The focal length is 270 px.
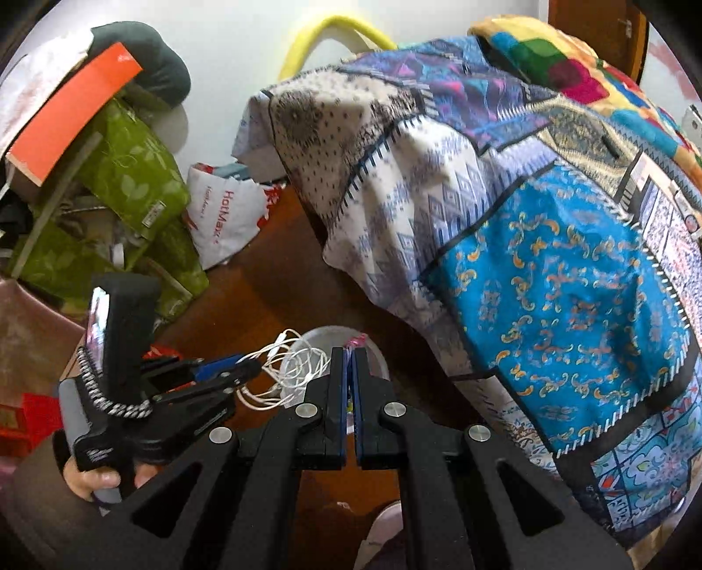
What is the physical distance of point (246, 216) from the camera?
76.8cm

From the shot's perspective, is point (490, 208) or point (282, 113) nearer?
point (490, 208)

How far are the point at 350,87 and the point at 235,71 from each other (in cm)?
75.9

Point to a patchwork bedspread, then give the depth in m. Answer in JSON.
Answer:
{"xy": [549, 228], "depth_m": 0.170}

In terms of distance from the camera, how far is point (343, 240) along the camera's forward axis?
0.917 feet

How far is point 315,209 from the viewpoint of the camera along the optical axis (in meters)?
0.35

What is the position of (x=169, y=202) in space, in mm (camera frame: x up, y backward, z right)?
(175, -444, -350)

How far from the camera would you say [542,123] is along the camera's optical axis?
220mm

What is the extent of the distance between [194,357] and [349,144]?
72.9cm

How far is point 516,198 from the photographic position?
18.4cm

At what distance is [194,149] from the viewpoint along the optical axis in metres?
0.77

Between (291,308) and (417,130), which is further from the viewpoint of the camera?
(291,308)

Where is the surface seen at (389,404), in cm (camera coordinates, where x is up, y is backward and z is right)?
(-3.7, -8.1, 1.5)

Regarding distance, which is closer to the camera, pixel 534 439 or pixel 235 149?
pixel 534 439

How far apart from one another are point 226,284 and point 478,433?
82.1 centimetres

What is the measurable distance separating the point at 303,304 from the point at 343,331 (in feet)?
0.90

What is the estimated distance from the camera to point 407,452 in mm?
61

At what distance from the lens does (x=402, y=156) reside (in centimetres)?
21.2
